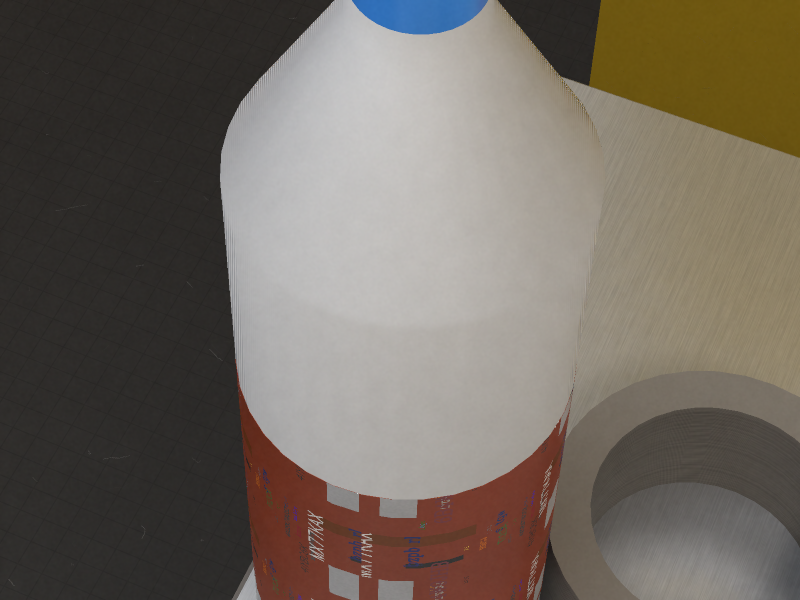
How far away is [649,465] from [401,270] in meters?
0.257

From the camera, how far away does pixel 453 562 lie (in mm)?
560

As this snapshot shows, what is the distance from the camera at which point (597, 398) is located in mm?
727

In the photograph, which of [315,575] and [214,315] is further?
[214,315]

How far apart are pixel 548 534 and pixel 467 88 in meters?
0.202

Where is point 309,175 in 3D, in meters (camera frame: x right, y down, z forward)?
(-0.019, -0.027, 0.456)

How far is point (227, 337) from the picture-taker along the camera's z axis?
1487 mm

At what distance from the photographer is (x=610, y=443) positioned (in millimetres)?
662

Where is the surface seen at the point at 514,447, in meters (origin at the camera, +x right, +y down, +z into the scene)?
(0.028, 0.036, 0.524)

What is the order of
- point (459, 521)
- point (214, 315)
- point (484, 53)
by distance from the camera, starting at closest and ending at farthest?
point (484, 53)
point (459, 521)
point (214, 315)

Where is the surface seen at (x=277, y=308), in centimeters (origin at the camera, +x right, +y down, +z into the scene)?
(-2.7, 0.2, 47.9)

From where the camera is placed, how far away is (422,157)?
0.445 meters

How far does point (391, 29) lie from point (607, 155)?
36.6cm

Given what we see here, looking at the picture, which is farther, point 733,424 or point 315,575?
point 733,424

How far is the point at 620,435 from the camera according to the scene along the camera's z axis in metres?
0.664

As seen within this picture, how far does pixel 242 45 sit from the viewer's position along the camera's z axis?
5.367ft

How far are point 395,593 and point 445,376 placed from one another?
0.109 metres

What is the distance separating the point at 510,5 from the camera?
166.3 centimetres

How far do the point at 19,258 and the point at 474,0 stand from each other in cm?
113.2

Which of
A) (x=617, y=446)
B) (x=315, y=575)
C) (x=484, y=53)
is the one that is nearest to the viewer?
(x=484, y=53)

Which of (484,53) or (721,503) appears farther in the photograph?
(721,503)

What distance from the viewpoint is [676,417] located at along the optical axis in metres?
0.673

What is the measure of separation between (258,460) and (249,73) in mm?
1088
